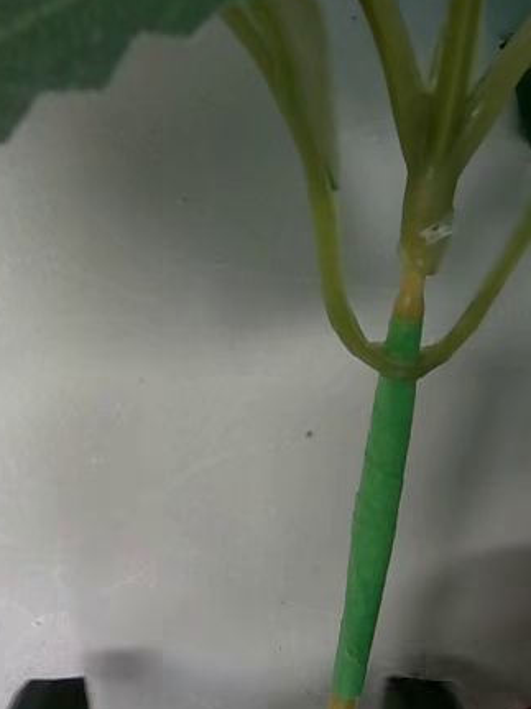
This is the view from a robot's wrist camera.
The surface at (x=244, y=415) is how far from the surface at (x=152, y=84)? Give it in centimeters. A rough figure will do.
5
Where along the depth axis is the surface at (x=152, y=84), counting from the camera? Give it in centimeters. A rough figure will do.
9
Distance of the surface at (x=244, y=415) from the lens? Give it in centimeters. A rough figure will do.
10
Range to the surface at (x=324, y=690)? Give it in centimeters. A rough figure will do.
11
